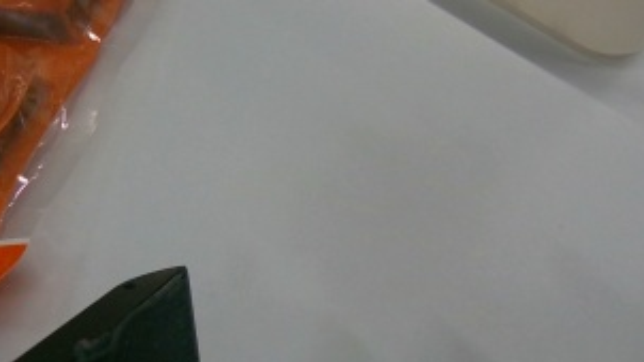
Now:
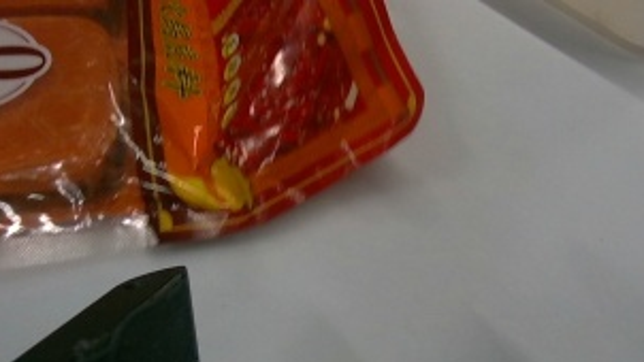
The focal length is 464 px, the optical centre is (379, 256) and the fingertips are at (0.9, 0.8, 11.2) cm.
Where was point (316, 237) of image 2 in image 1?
[293, 228]
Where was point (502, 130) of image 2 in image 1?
[464, 129]
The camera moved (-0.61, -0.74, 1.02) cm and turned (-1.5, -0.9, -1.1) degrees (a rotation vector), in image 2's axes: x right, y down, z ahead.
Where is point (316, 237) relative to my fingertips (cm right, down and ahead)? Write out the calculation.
Same point in image 1: (293, 228)
Lens distortion: small
With the camera's turn undone = (293, 228) rotated by (1.5, 0.9, 1.1) degrees = (301, 214)
Parallax in y = 214 − 237 = -23 px
Pixels from centre = 214 − 256 = -42 px
Depth = (focal length × move down − pixels from centre × move ahead) ÷ parallax = (464 × (-0.74) − (-42) × 1.02) ÷ (-23) = (-343.36 − (-42.84)) ÷ (-23) = -300.52 ÷ (-23) = 13.1 cm
Right of the camera = (x − centre x) × depth ÷ focal length = (316 − 379) × 13.1 ÷ 464 = -1.8 cm
Down from the camera = (y − centre y) × depth ÷ focal length = (237 − 256) × 13.1 ÷ 464 = -0.5 cm
From the fingertips = (right, down, depth) − fingertips = (-1.8, -0.5, 13.1) − (0.9, 0.8, 11.2) = (-2.7, -1.3, 1.9) cm
Between the fingers? no
